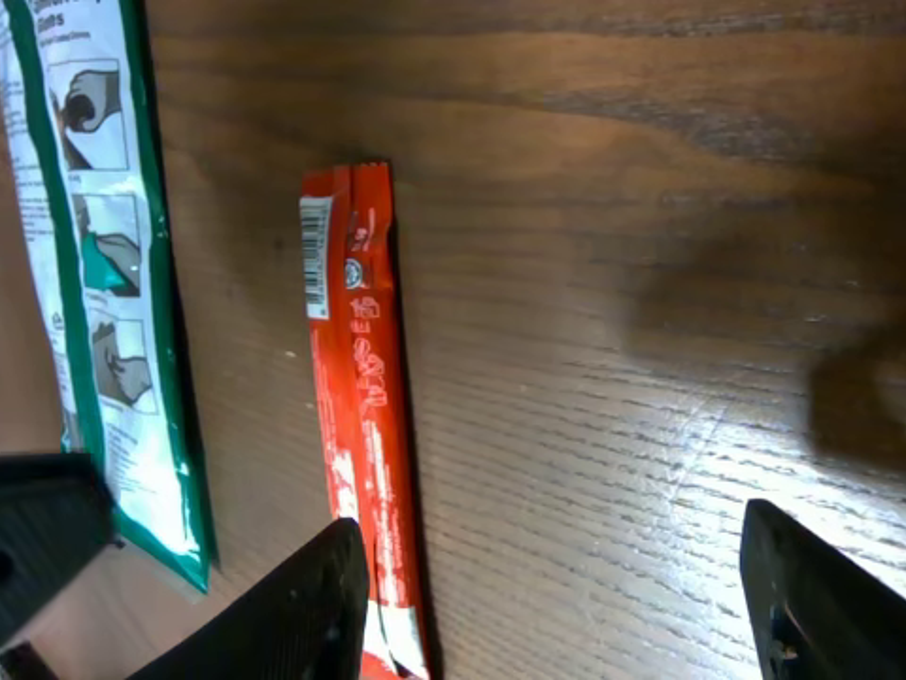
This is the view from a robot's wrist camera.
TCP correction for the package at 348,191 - Left by 2.0 inches, up by 1.6 inches
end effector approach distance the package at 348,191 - 3.5 inches
